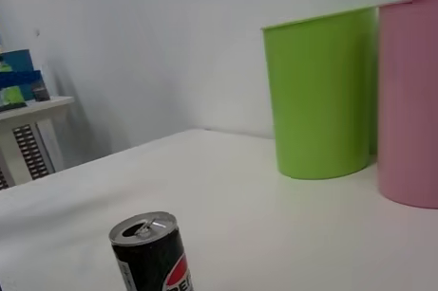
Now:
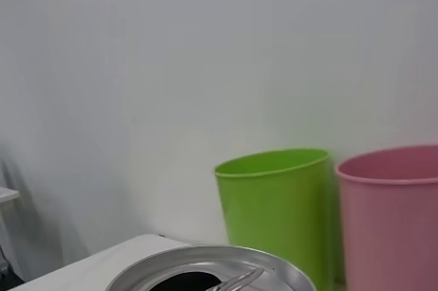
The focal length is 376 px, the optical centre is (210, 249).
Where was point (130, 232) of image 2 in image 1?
[177, 130]
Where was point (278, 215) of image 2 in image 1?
[319, 65]
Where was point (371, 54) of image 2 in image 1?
out of view
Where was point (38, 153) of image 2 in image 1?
[90, 57]
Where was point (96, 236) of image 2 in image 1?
[144, 139]
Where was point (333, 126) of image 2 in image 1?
out of view
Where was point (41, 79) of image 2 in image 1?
out of view
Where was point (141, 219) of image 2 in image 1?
[188, 114]
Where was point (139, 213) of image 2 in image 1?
[186, 108]
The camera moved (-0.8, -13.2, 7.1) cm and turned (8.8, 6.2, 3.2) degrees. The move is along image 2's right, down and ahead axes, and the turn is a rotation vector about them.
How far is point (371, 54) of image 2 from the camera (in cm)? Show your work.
Same point in image 1: out of view, so can't triangulate
Depth by eye ≈ 44.7 cm
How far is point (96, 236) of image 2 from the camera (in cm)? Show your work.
Same point in image 1: (144, 139)
Lens distortion: small
With the camera's turn undone = (144, 139) rotated by (-8.8, -6.2, -3.2) degrees = (99, 202)
Parallax in y = 202 - 236 = -34 px
Pixels from centre = 202 - 249 = -47 px
Depth = (focal length * move down - pixels from centre * move ahead) / parallax = (376 * (-13.2) - (-47) * 7.1) / (-34) = (-4963.2 - (-333.7)) / (-34) = -4629.5 / (-34) = 136.2 cm
